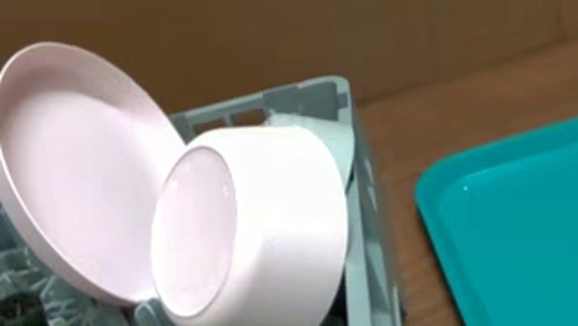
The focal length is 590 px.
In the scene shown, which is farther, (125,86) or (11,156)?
(125,86)

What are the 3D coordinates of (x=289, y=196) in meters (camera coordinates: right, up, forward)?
(0.001, -0.014, 0.260)

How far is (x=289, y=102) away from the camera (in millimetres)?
470

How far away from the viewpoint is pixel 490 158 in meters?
0.460

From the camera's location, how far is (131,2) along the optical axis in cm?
57.5

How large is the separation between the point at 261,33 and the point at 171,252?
13.84 inches

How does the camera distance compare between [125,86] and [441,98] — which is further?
[441,98]

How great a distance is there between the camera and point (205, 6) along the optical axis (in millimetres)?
580

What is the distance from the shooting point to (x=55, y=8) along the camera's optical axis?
573 mm

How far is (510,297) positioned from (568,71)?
316 millimetres

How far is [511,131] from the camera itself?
50.2 cm

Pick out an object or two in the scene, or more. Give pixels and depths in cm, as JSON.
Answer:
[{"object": "plate", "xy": [64, 182], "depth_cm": 37.7}]

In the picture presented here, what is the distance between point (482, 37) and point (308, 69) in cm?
19.2

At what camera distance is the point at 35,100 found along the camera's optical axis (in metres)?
0.379

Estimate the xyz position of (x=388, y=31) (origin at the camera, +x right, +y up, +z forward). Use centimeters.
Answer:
(10.5, 13.9, 60.6)

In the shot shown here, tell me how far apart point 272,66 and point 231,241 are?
38.5 cm

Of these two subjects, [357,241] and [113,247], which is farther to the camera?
[113,247]

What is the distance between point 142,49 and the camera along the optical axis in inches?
23.57
